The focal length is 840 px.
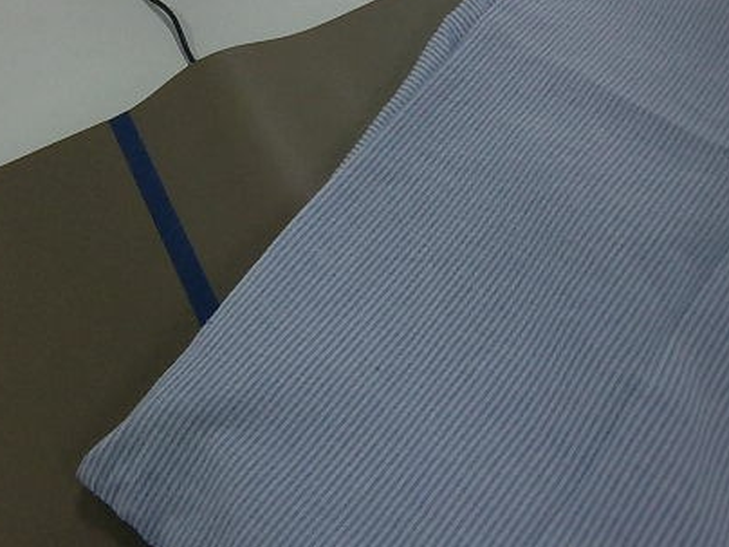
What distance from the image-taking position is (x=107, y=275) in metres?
0.334

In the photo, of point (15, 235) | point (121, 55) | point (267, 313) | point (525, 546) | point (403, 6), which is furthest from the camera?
point (121, 55)

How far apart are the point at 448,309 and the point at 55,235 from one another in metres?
0.165

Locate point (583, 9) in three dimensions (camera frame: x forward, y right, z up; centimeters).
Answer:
(38.1, 9.9, 11.9)

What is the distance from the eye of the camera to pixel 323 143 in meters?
0.358

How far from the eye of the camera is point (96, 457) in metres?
0.284

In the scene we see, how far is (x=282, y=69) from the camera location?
37.4cm

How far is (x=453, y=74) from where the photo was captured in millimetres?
362

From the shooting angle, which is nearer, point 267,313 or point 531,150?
point 267,313

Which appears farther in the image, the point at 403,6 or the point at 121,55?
the point at 121,55

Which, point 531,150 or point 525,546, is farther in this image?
point 531,150

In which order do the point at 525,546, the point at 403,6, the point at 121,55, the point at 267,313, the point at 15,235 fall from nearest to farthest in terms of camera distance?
the point at 525,546
the point at 267,313
the point at 15,235
the point at 403,6
the point at 121,55

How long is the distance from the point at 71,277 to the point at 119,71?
23.1 centimetres

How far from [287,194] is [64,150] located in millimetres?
105

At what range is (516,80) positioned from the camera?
0.365 m

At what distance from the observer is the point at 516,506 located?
0.940 ft

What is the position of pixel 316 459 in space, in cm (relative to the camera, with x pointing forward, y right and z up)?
(28.8, -1.6, -6.3)

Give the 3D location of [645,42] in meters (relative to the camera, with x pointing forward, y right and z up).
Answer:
(0.370, 0.122, 0.101)

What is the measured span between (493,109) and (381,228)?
76mm

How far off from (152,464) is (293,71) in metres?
0.184

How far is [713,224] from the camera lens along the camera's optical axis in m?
0.328

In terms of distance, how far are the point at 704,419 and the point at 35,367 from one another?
0.790 ft

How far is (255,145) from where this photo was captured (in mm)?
358
